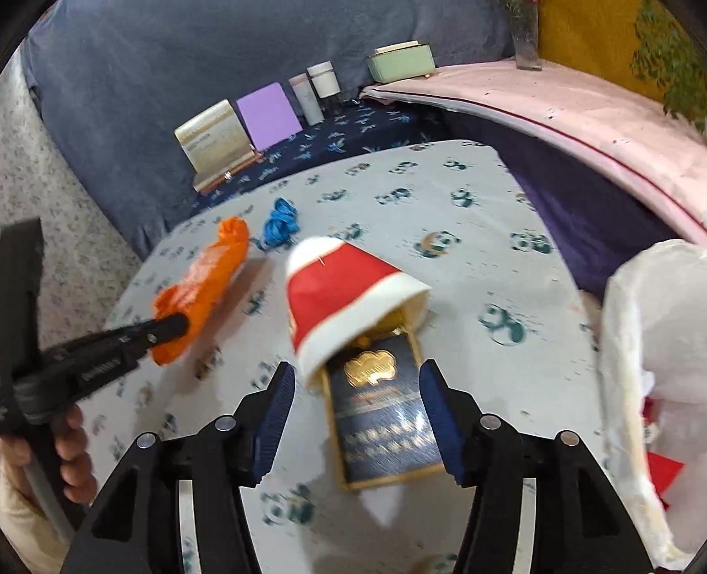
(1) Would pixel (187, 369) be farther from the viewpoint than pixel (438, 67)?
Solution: No.
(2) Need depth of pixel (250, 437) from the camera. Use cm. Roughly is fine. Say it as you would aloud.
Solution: Seven centimetres.
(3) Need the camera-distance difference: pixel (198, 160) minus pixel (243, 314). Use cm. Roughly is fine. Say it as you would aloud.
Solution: Fifty-four centimetres.
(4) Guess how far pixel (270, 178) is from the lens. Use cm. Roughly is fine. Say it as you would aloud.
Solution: Fifty-nine centimetres.
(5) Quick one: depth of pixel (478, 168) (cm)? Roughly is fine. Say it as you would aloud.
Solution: Twenty-eight centimetres.
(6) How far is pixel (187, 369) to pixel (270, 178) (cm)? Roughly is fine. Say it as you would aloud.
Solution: Forty-nine centimetres.
